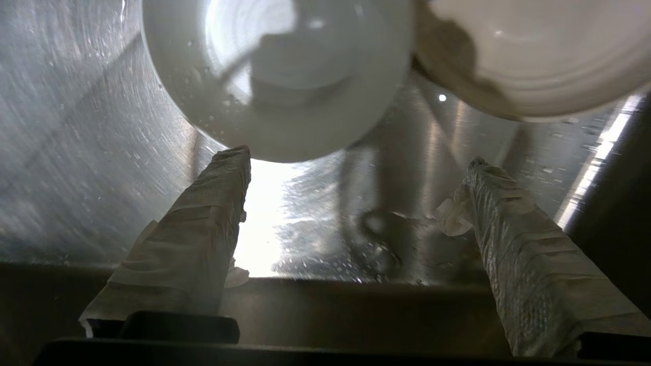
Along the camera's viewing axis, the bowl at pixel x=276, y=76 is 19.6 centimeters out.
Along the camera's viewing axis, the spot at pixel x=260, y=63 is 19.3 centimeters out.
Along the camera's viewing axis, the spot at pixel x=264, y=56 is 19.2 centimeters out.
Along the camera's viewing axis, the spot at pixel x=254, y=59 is 19.2 centimeters out.
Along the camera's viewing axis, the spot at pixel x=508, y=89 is 19.9 centimeters out.
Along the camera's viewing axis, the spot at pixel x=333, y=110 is 20.0 centimeters out.
